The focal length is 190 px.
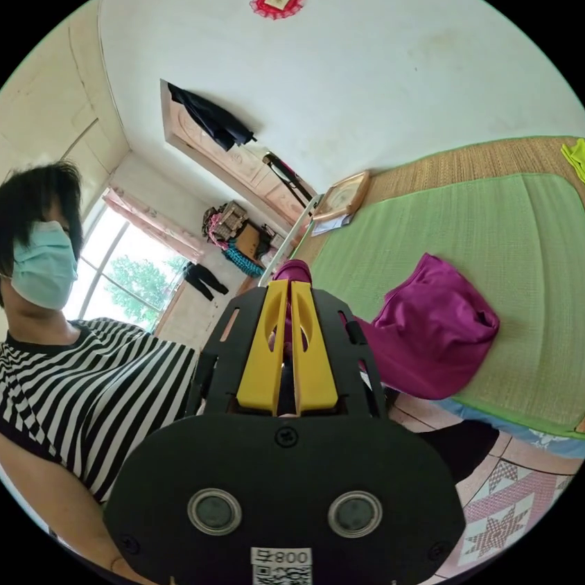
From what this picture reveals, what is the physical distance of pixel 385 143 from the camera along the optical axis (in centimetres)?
72.8

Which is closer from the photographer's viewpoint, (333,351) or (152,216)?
(333,351)

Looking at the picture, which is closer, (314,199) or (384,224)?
(384,224)

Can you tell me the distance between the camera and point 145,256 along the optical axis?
261.3 centimetres

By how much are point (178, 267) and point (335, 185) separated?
2783 mm

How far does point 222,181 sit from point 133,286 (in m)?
2.33

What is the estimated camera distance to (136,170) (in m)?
2.10

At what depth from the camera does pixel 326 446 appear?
1.71 inches

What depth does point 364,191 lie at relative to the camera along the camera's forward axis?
91.3 centimetres

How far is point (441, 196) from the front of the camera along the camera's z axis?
1.737 feet

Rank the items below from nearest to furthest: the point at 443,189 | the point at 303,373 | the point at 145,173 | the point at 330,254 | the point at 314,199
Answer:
the point at 303,373
the point at 443,189
the point at 330,254
the point at 314,199
the point at 145,173

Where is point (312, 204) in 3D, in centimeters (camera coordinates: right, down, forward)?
(13.9, -60.2, 125.0)

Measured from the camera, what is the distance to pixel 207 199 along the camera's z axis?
2.59 metres

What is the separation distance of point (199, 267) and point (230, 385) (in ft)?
10.16

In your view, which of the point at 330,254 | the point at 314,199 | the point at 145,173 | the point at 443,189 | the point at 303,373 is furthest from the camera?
the point at 145,173

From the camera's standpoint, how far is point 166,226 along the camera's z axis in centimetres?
245.2

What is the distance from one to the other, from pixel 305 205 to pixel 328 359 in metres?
1.66

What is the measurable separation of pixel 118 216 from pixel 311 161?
10.749ft

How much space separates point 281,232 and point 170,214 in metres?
1.81

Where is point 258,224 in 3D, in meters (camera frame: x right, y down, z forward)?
(-0.475, -0.948, 2.565)

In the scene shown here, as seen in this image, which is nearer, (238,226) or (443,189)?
(443,189)

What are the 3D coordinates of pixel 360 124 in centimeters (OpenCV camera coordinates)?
(34.1, -81.4, 69.7)

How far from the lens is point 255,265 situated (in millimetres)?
2662
